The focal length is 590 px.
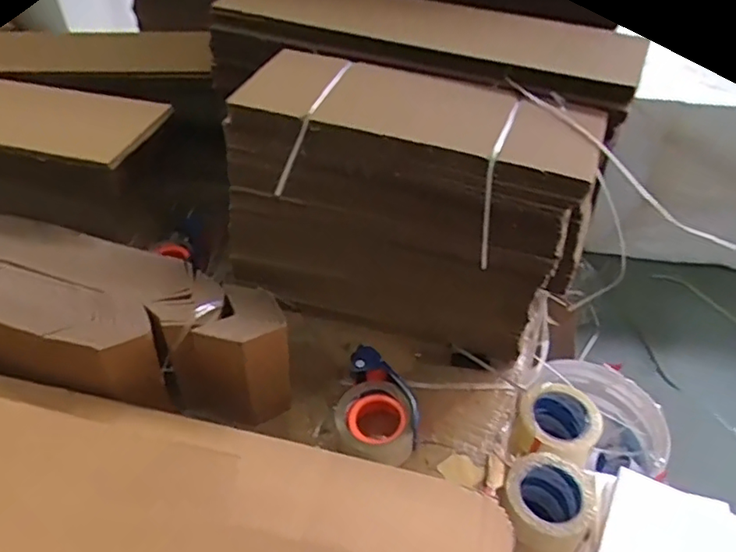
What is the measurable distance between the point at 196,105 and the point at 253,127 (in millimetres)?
239

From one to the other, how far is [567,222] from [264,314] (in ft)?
1.271

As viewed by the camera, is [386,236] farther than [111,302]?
Yes

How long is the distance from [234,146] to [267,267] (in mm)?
197

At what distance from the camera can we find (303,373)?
85.9 cm

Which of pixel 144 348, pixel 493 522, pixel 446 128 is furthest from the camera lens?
pixel 446 128

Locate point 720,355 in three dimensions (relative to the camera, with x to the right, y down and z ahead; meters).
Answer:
(1.512, 0.340, 2.542)

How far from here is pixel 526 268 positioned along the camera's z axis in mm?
813

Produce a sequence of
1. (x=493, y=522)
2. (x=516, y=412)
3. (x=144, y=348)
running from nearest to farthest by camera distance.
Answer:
1. (x=493, y=522)
2. (x=144, y=348)
3. (x=516, y=412)

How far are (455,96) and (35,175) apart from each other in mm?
682

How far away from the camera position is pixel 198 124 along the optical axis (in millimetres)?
957

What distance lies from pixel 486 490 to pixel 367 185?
1.390ft

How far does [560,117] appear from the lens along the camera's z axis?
0.747 m

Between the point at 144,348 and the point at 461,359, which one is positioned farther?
the point at 461,359

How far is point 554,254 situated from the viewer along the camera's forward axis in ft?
2.544

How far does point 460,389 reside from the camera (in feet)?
2.866

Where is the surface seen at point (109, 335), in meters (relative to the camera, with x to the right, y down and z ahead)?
(-0.297, 0.069, 0.680)

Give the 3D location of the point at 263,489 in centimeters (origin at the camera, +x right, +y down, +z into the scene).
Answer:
(-10.8, 22.1, 61.3)

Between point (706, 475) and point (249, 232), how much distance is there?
166.3 cm

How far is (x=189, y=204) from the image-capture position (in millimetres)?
1039

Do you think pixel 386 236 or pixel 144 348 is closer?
pixel 144 348

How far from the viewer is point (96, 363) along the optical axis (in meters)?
0.669

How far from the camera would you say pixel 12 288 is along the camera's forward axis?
2.434 feet
